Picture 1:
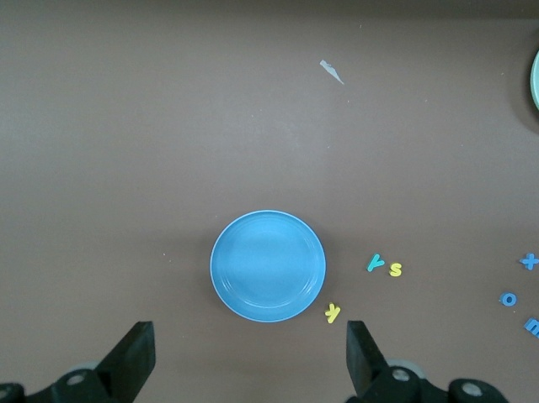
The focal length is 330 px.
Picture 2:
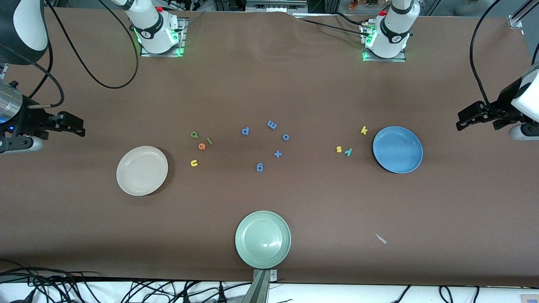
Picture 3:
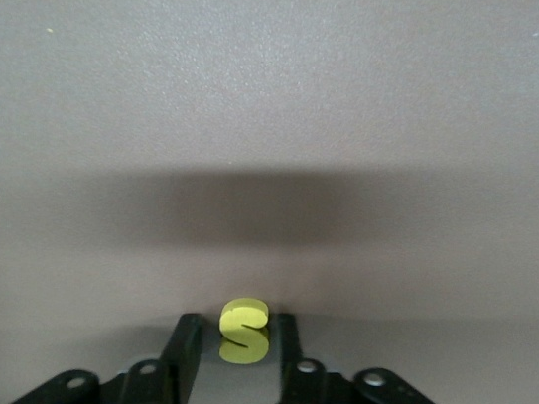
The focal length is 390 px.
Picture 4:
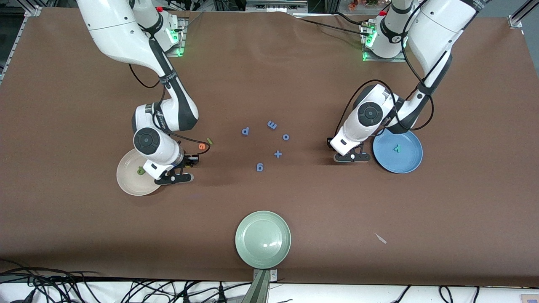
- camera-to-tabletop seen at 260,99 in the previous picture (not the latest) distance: 140 millimeters
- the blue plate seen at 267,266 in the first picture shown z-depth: 577 millimeters
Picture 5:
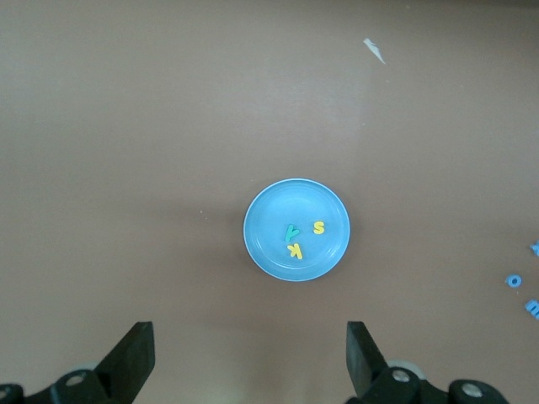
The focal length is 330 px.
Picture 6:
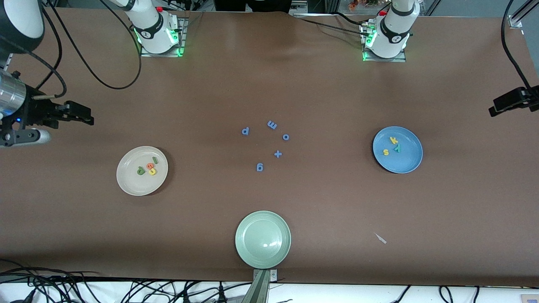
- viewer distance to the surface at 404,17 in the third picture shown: 136 millimeters
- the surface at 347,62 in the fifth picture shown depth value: 576 millimeters
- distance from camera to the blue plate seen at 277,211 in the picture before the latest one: 622 millimeters
